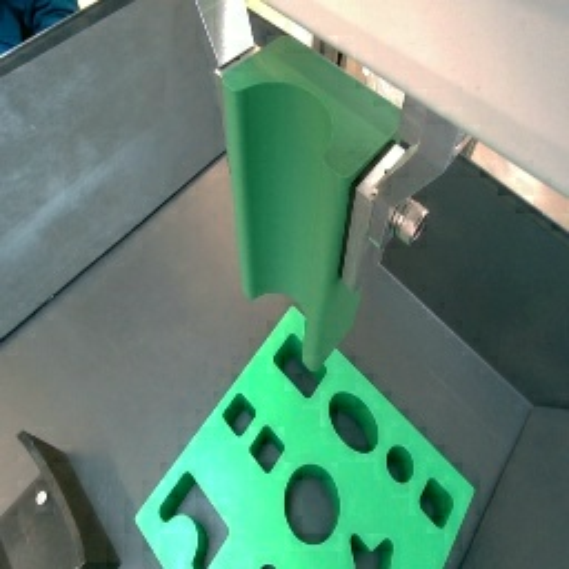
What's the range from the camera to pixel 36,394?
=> 0.424 meters or so.
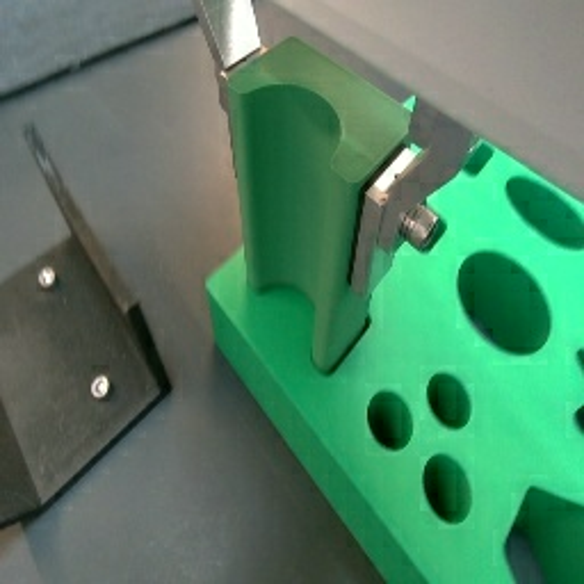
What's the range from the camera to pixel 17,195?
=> 0.276 meters or so.
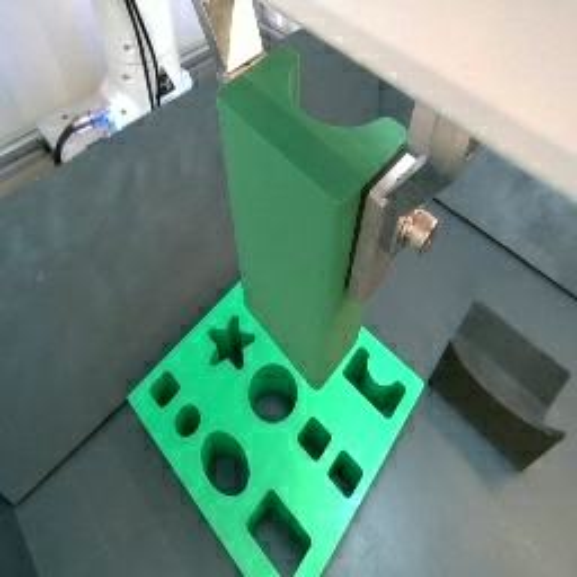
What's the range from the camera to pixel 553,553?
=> 0.354 meters or so.
